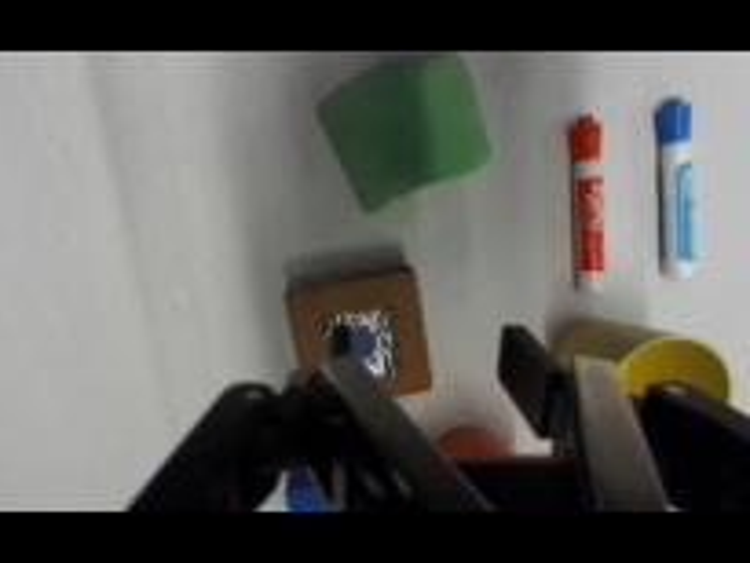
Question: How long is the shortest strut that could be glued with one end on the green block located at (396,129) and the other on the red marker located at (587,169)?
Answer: 6.1 centimeters.

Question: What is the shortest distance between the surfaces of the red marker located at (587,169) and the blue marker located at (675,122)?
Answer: 4.2 centimeters.

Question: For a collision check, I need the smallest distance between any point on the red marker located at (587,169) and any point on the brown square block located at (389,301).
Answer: 12.5 centimeters.

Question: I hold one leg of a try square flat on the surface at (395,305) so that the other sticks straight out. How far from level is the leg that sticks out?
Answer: 87°.

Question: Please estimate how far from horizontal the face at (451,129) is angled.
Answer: 15°.

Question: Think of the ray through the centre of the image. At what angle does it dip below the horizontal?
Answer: 78°.

